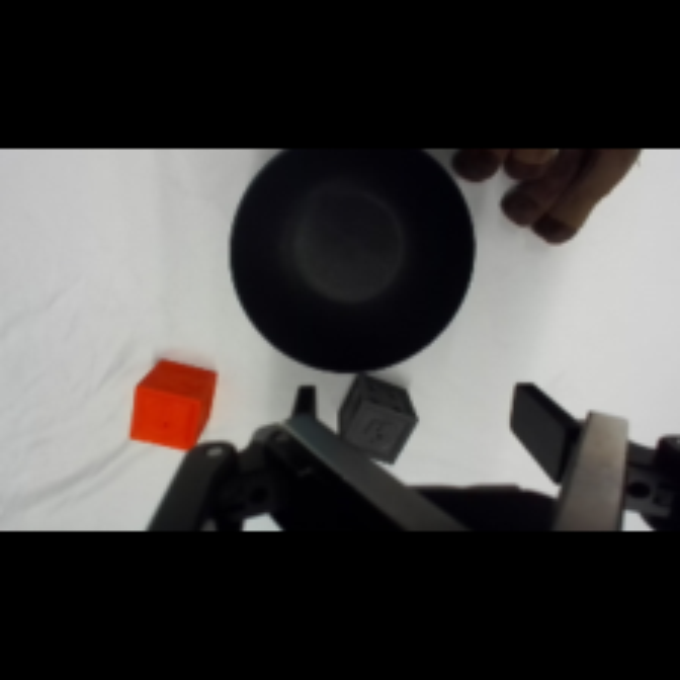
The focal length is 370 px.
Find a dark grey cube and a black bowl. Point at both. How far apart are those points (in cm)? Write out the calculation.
Dark grey cube: at (377, 420), depth ≈ 32.9 cm
Black bowl: at (344, 259), depth ≈ 32.4 cm
Offset across the image ≈ 14.6 cm
Depth offset = 32.9 - 32.4 = 0.5 cm
Straight-line distance = √(offset across the image² + depth offset²) = √(14.6² + 0.5²) = 14.6 cm
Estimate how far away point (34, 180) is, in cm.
29.3
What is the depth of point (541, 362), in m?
0.37
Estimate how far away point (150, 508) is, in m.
0.42
